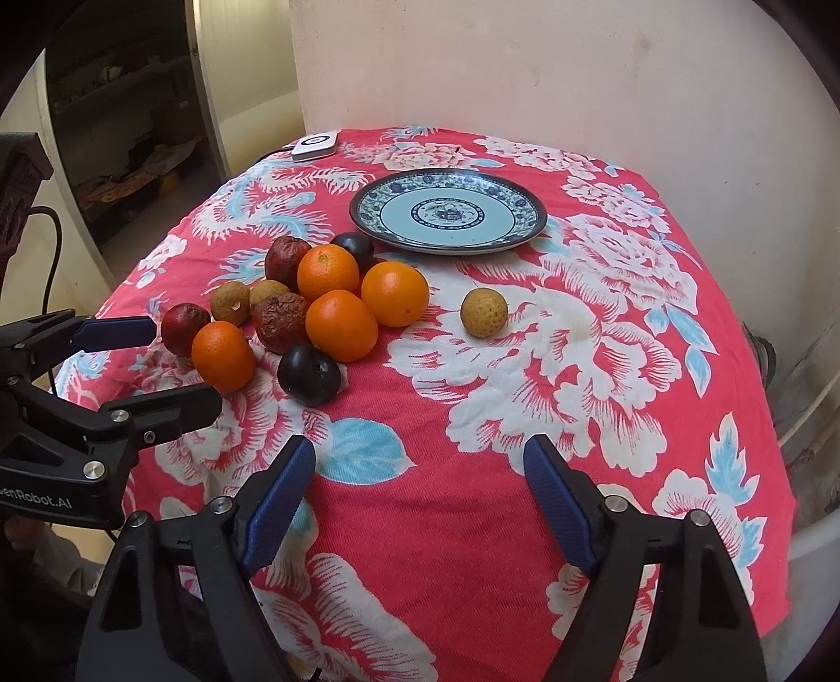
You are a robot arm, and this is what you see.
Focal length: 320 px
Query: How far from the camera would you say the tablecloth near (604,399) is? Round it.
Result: Roughly 0.14 m
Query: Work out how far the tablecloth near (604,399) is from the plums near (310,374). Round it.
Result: Roughly 0.13 m
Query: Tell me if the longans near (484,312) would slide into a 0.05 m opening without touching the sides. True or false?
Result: True
